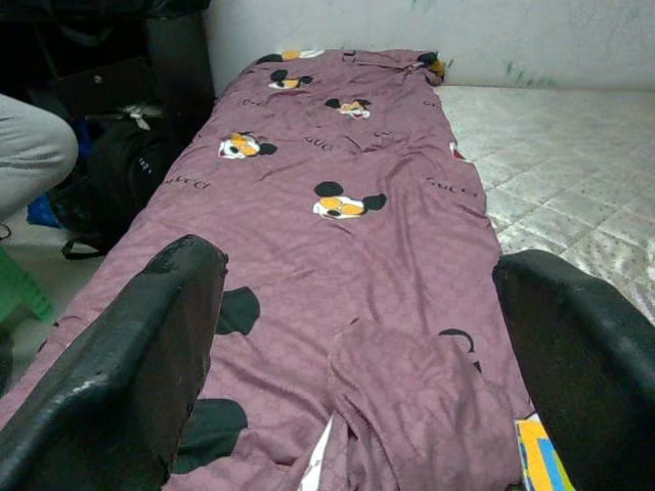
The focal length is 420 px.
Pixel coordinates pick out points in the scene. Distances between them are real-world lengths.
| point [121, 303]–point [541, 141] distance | 1.086 m |
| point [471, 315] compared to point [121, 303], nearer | point [121, 303] |
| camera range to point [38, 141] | 0.789 m |
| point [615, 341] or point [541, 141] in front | point [615, 341] |
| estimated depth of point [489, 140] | 0.983 m |
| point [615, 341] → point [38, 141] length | 0.956 m |
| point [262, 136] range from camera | 0.954 m |
